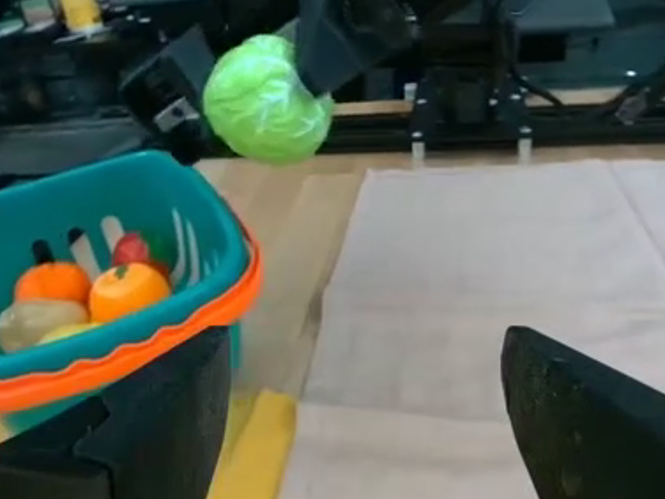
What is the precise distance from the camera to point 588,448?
7.7cm

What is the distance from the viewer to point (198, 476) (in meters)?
0.086

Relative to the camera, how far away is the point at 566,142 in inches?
22.95

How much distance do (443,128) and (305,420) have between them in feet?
1.280

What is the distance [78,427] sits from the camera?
66 mm

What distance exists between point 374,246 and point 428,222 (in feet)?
0.188

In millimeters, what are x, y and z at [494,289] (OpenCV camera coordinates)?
(110, 27, 394)

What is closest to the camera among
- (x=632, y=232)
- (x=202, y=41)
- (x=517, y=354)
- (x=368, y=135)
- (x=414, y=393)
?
(x=517, y=354)

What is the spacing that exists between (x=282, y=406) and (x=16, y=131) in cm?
374.1

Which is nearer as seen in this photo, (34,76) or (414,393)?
(414,393)

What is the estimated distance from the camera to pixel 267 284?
1.413 feet

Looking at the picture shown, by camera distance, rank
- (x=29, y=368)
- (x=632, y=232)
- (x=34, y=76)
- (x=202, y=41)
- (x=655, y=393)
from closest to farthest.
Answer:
(x=655, y=393)
(x=29, y=368)
(x=202, y=41)
(x=632, y=232)
(x=34, y=76)

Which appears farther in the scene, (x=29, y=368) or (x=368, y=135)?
(x=368, y=135)

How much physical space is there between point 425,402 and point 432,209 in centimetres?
22.3

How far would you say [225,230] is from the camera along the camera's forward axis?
302mm

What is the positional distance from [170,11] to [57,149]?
2490mm

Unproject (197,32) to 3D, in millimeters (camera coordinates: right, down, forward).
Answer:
(-64, -103, 270)

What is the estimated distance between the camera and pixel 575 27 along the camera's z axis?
0.780m

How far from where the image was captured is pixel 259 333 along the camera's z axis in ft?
1.253

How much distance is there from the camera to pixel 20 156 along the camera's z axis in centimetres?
306.8

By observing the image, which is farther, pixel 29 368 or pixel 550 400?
pixel 29 368

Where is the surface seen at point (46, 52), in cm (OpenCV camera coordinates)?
(-92.9, -64.0, 182.9)

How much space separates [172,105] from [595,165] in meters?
0.407
